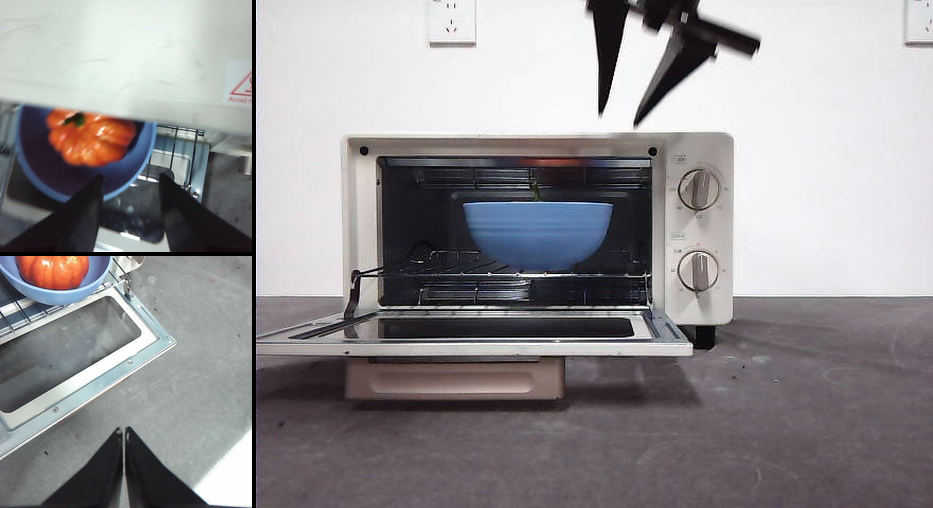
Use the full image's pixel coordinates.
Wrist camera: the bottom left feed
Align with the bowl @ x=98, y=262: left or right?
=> left
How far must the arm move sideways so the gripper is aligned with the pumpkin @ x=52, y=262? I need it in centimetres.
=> 8.2 centimetres to the left
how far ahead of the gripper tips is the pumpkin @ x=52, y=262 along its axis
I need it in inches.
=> 7.9 inches
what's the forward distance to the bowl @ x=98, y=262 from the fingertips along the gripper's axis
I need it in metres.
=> 0.251 metres
